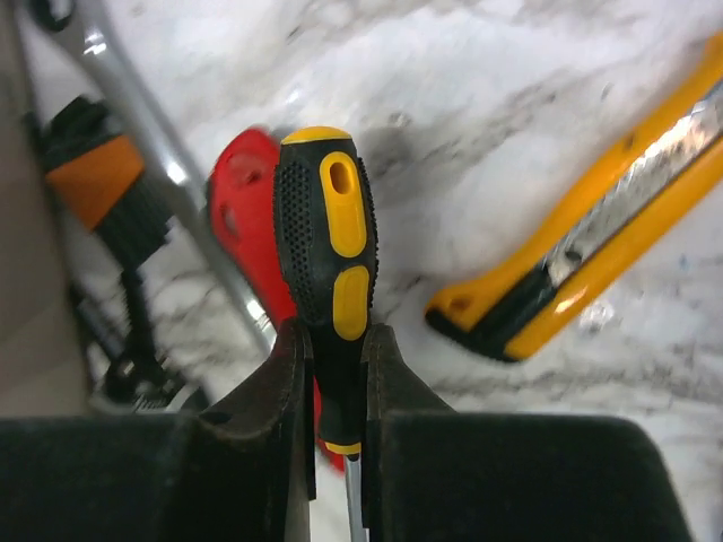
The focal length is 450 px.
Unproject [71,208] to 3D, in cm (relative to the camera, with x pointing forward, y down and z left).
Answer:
(20.3, -3.0, 13.5)

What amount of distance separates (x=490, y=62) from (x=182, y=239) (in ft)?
0.48

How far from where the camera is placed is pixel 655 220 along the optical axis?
0.13 meters

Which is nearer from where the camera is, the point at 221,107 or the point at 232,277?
the point at 221,107

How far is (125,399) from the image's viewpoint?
238 millimetres

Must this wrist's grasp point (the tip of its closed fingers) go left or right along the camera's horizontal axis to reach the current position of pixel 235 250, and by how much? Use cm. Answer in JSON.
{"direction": "left", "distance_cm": 4.1}

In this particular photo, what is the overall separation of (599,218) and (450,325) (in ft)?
0.19

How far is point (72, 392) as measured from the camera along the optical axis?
0.749ft

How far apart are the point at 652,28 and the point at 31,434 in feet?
0.54

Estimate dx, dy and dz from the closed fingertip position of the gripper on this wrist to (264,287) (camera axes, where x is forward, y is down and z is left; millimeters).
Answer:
(13, -15, 30)

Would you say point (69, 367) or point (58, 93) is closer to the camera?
point (58, 93)

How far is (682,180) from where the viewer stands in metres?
0.12

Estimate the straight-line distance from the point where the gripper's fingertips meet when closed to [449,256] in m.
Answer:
0.05

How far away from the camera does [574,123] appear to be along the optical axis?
0.14m

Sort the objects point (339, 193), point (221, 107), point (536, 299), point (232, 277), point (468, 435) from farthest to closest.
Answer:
1. point (232, 277)
2. point (221, 107)
3. point (536, 299)
4. point (339, 193)
5. point (468, 435)

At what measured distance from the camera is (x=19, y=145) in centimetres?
19.0

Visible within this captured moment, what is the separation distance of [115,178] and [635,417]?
0.23m

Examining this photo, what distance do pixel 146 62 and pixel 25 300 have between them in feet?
0.39

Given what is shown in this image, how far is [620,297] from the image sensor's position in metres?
0.15

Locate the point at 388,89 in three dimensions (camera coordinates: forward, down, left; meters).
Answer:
(0.154, -0.064, -0.008)

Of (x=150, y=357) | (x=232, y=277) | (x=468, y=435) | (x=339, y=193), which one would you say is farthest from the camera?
(x=150, y=357)

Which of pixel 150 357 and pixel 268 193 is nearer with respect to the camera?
pixel 268 193

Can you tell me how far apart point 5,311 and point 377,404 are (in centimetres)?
19.0

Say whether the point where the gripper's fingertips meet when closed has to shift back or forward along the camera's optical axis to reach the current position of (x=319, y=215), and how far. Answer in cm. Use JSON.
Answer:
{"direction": "back", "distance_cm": 3.1}

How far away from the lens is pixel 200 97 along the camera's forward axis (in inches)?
6.93

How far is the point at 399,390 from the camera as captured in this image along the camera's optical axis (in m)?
0.09

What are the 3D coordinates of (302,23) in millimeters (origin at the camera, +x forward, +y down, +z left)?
(156, -88, 22)
